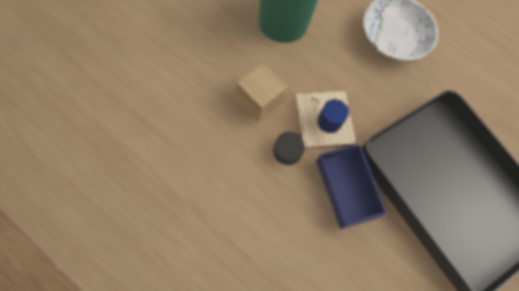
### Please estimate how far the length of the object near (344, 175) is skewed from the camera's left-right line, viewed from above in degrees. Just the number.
73

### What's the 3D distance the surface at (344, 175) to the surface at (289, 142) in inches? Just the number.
3.5

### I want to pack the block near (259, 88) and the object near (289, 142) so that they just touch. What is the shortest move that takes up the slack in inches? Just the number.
1.5

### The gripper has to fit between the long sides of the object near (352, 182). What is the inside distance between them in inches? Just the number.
2.1

